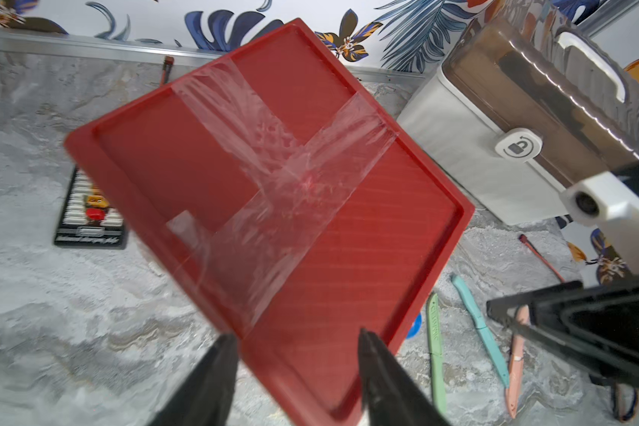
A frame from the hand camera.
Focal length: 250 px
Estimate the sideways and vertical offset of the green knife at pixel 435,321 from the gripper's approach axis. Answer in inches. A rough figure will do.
right by 9 inches, then down by 10 inches

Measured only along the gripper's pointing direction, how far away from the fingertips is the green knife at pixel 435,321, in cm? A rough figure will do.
about 22 centimeters

